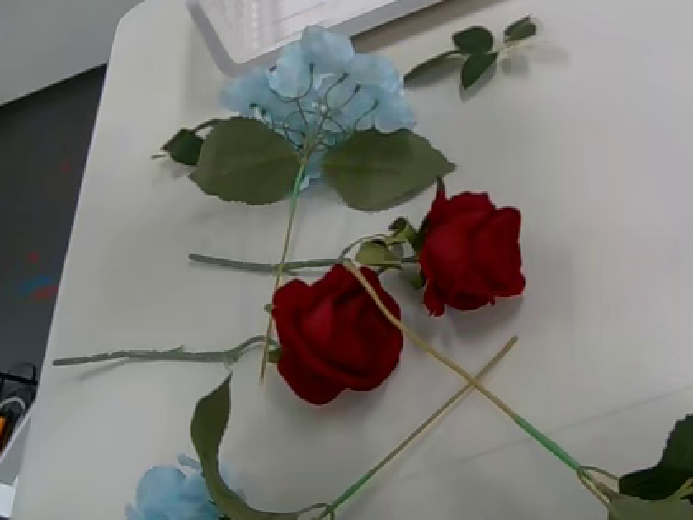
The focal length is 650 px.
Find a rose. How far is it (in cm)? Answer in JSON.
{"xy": [469, 248], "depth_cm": 42.7}
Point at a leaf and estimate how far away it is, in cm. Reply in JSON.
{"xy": [370, 169], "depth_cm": 54.3}
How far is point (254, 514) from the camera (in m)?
0.38
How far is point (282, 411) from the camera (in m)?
0.47
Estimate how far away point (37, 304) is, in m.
1.92
